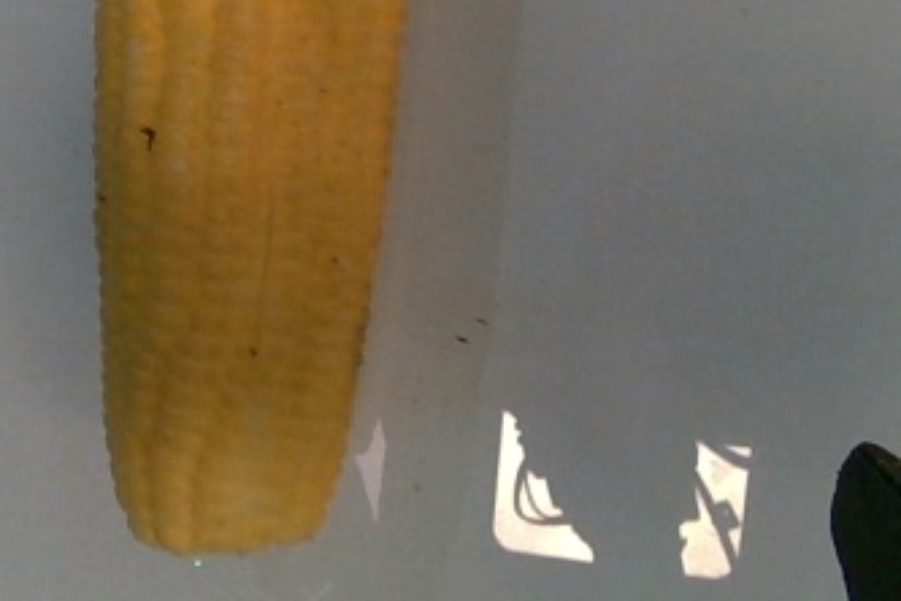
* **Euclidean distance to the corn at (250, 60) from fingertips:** 0.07 m
